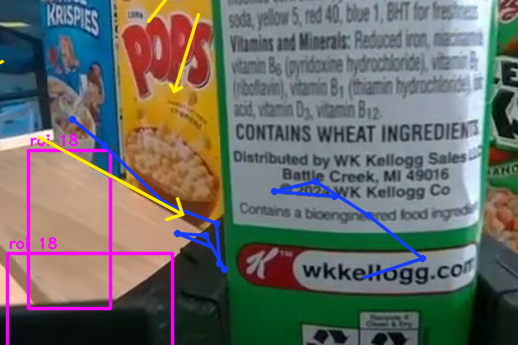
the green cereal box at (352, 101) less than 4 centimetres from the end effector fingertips no
